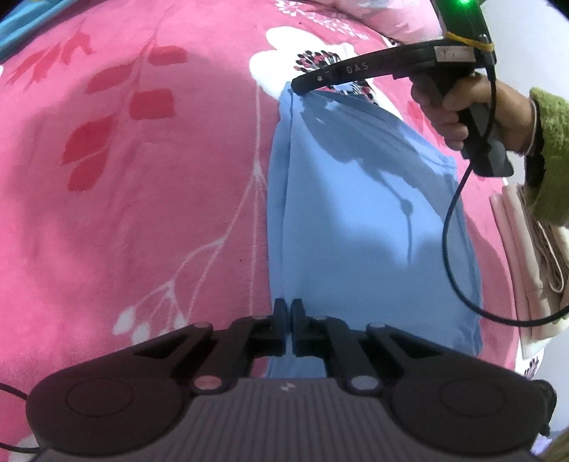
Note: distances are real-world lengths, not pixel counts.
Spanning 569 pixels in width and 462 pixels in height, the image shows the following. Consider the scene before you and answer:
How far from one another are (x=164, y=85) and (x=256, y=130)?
101mm

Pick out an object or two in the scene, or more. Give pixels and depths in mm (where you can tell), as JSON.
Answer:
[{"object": "folded beige cloth", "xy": [526, 270]}, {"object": "pink fleece blanket", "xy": [149, 220], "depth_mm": 159}, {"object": "green fuzzy sleeve", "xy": [551, 156]}, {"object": "black cable", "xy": [445, 248]}, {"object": "light blue garment", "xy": [373, 227], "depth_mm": 207}]

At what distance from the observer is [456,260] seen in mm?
254

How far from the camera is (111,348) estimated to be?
0.403ft

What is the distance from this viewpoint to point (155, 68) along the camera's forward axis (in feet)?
0.656

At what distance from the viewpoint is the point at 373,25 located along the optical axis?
15.70 inches

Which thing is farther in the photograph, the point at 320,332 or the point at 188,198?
the point at 188,198

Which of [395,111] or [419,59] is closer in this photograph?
[419,59]

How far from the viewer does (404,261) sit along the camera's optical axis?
0.691 ft

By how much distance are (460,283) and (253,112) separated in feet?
0.897

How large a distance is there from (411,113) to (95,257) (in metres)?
0.428

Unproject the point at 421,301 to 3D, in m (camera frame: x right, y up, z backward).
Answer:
(0.115, -0.050, -0.205)

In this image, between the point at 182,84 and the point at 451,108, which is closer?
the point at 451,108

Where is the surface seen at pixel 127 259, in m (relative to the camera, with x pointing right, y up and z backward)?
(-0.099, -0.010, -0.145)

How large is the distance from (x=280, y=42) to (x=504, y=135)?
28.8 cm

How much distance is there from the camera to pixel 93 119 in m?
0.163

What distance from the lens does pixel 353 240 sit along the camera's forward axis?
0.195 metres

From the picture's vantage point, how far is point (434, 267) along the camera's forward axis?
0.766ft
